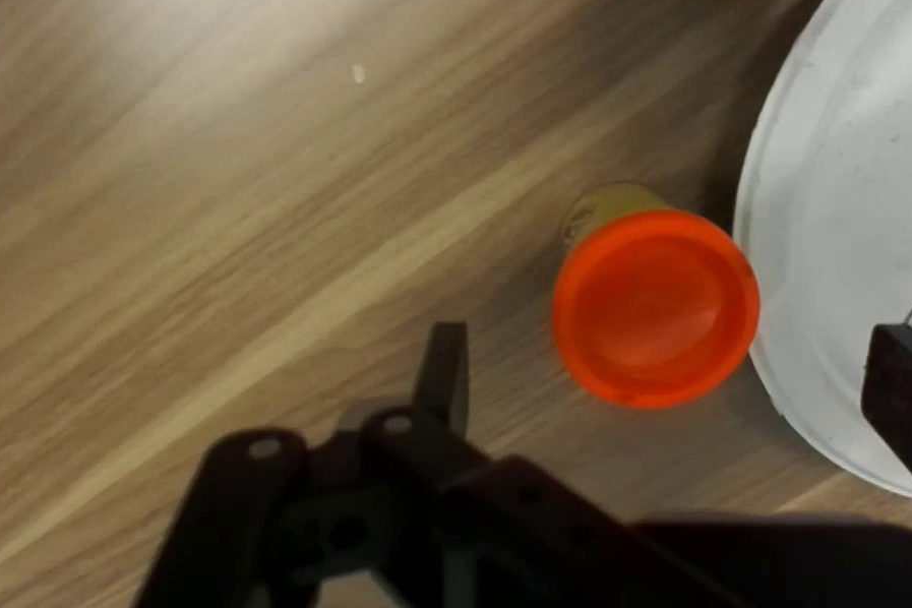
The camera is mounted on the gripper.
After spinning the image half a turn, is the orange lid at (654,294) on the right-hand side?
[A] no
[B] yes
A
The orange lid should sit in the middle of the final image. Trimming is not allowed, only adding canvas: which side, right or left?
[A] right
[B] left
A
